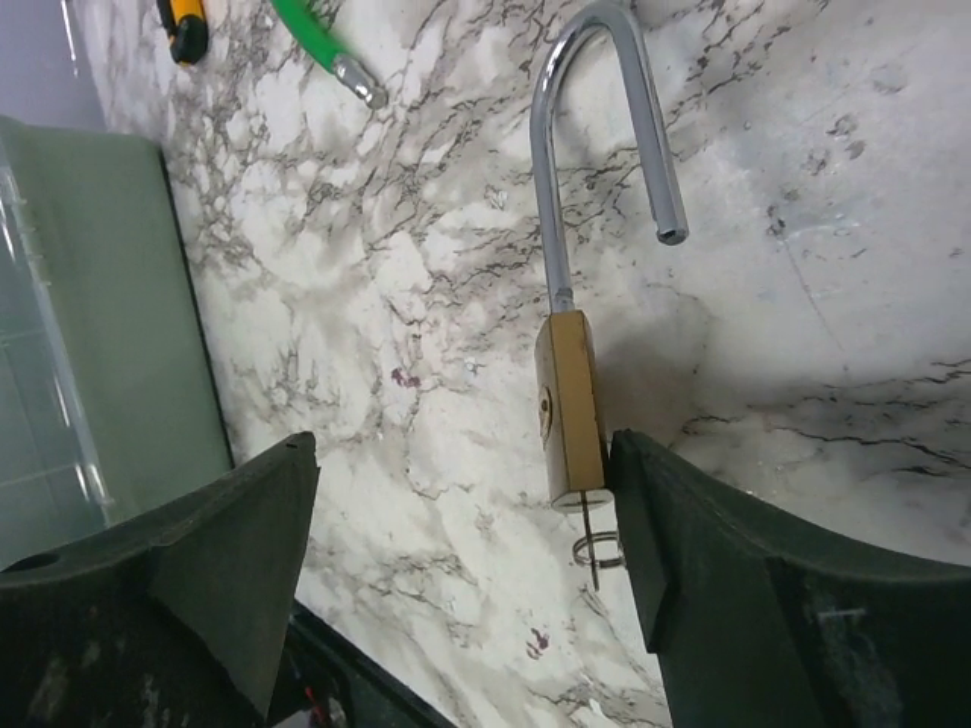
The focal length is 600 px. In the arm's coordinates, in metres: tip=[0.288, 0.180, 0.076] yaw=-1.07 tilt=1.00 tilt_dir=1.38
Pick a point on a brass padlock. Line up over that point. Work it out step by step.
Brass padlock: pixel (572, 401)
Where the gripper would land: (623, 390)
Gap right in the picture ~ 0.017 m (measured in the arm's xy plane; from this camera angle, the point appears left of the landing spot)
Gap up in the picture ~ 0.012 m
Picture right, in the arm's axes = (cos(yaw), sin(yaw)) = (cos(-1.07), sin(-1.07)) = (0.480, -0.877)
Picture up, in the arm's axes = (-sin(yaw), cos(yaw)) = (0.877, 0.480)
Move = gap right * picture right + gap up * picture up = 0.017 * (0.480, -0.877) + 0.012 * (0.877, 0.480) = (0.019, -0.009) m
Goal = tip + move = (0.288, 0.180) + (0.019, -0.009) = (0.307, 0.171) m
Distance to move = sqrt(0.019**2 + (-0.009)**2) = 0.021 m
Lined up before the move (within 0.02 m)? 0.021 >= 0.02, so no
